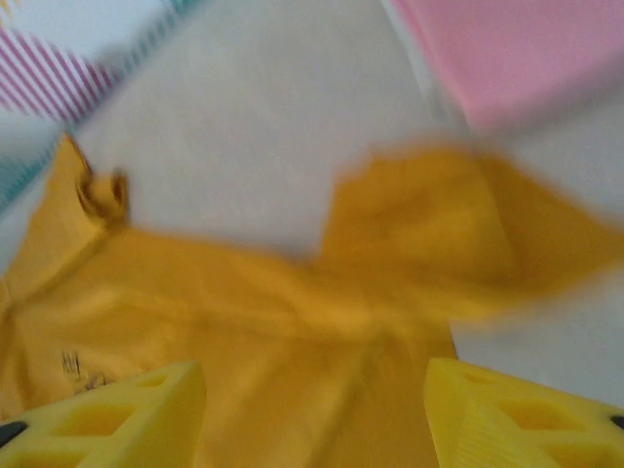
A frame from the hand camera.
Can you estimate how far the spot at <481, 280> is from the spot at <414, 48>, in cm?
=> 12
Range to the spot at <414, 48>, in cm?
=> 19
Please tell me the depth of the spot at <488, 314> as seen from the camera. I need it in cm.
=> 18
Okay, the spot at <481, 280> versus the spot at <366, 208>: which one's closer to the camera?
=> spot at <481, 280>
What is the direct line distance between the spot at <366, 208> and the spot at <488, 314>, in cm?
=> 8
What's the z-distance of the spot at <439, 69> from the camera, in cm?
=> 16
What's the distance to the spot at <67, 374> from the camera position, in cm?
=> 38
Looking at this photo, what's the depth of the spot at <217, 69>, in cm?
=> 27
